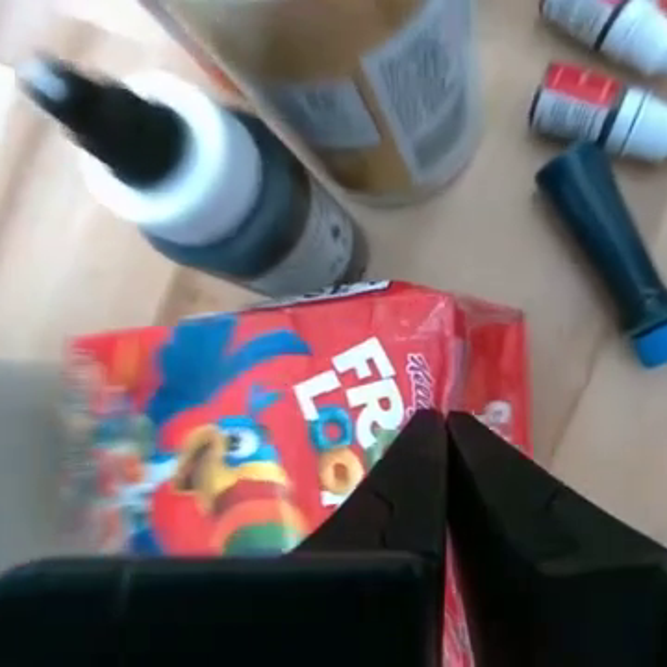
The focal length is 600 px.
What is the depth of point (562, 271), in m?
0.18
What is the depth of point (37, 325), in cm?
21.6
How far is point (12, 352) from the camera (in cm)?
21.8
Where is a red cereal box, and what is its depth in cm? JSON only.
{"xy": [243, 408], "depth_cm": 13.6}
